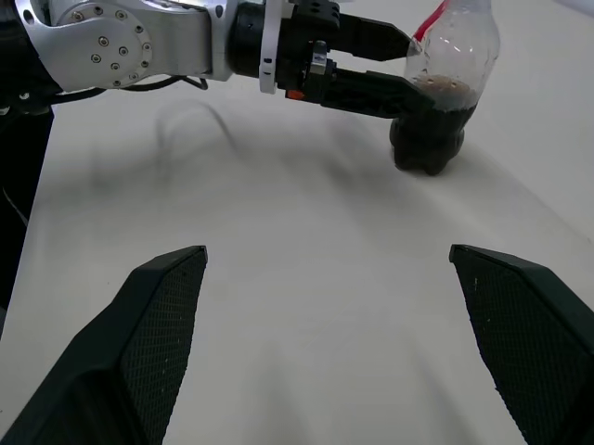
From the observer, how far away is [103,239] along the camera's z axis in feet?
0.85

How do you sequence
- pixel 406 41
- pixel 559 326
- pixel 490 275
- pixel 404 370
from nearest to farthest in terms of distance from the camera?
pixel 559 326 → pixel 490 275 → pixel 404 370 → pixel 406 41

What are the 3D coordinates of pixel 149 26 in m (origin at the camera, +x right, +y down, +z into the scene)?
(-0.091, -0.124, 0.229)

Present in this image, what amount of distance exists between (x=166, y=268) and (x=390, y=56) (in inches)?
10.52

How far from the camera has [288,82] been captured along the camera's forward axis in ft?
0.82

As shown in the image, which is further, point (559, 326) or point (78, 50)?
point (78, 50)

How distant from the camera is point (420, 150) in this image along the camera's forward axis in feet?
0.95

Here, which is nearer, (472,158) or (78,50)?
(78,50)

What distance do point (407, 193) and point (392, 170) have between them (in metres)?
0.03

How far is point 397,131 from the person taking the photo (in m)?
0.29

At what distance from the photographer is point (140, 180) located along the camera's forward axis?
0.30m

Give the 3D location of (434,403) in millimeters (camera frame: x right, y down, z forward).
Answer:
(68, 87, 175)

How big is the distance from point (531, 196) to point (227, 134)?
0.26 meters

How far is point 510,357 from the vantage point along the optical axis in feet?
0.25

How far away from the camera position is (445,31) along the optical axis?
237 mm

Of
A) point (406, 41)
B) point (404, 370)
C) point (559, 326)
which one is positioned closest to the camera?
point (559, 326)

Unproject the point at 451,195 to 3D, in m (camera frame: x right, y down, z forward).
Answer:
(0.122, -0.021, 0.283)

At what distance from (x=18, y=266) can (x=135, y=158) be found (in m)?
0.12

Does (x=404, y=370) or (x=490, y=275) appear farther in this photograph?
(x=404, y=370)

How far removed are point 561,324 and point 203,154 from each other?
0.977 feet

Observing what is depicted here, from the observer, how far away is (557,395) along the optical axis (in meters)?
0.06

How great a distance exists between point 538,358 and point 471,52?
232 millimetres

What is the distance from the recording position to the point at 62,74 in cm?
23.3
